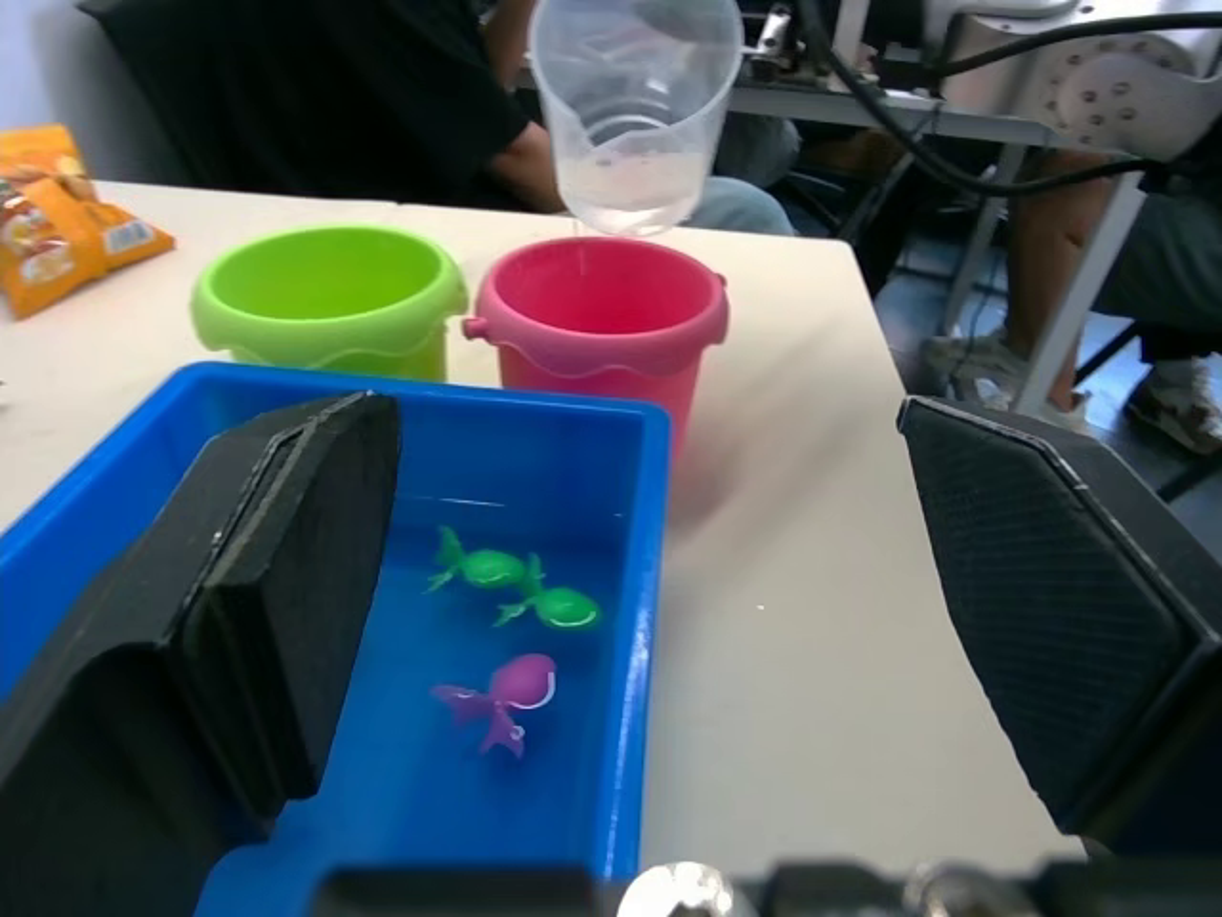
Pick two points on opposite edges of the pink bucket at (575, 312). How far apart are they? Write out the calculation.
True span ≈ 10.7 cm
Opposite edges: (485, 278), (699, 360)
Span in the image = √((699 − 485)² + (360 − 278)²) = 229 px
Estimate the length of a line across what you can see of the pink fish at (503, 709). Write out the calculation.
True span ≈ 2.8 cm
Opposite edges: (492, 676), (520, 755)
Span in the image = √((520 − 492)² + (755 − 676)²) = 84 px
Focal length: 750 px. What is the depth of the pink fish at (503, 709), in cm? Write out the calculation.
Distance from the camera = focal length × true span ÷ span in the image = 750 × 2.8 ÷ 84 = 25.0 cm
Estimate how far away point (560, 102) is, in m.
0.35
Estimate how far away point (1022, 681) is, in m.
0.07
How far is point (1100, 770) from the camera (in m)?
0.07
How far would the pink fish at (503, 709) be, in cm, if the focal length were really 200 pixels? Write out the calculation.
Distance from the camera = focal length × true span ÷ span in the image = 200 × 2.8 ÷ 84 = 6.7 cm
